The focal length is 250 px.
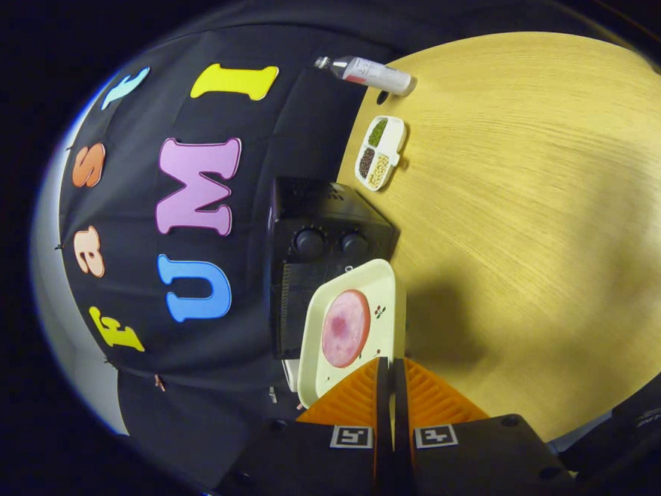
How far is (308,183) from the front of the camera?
471mm

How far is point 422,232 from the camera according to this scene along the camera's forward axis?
330mm

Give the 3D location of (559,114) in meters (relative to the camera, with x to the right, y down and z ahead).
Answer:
(0.199, -0.157, 0.118)

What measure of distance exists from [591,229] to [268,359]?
1.223 meters

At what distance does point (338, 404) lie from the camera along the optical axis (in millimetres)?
89

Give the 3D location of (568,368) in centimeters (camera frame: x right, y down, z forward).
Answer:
(19.6, 12.0, 11.0)

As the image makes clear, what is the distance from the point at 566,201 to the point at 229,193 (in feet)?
2.796

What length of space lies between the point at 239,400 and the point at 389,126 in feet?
4.262

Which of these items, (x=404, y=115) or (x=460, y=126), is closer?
(x=460, y=126)

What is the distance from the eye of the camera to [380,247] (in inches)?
14.50

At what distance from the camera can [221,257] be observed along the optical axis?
854 mm

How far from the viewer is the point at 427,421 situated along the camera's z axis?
0.220 ft

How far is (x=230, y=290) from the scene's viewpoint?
914 millimetres

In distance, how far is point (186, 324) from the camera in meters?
0.920

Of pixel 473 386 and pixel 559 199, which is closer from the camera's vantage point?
pixel 559 199

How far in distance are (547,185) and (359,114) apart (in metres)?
0.559

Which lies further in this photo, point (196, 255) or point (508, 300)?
point (196, 255)

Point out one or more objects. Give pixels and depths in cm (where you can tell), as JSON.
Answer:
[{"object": "bottle", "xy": [367, 72]}, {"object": "wooden table", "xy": [562, 208], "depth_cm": 13.6}, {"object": "black toaster oven", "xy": [310, 215], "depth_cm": 32.0}, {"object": "cream tray", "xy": [382, 279]}]
